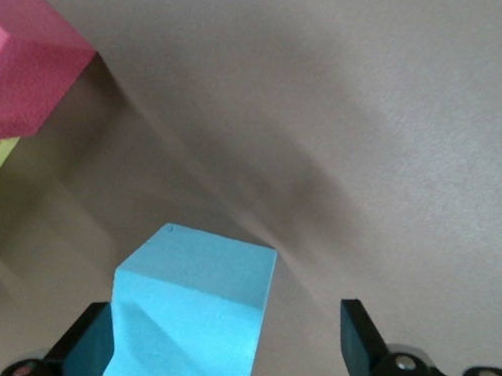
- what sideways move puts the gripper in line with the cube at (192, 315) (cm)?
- 1.2 cm left
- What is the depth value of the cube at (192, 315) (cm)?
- About 14.4 cm
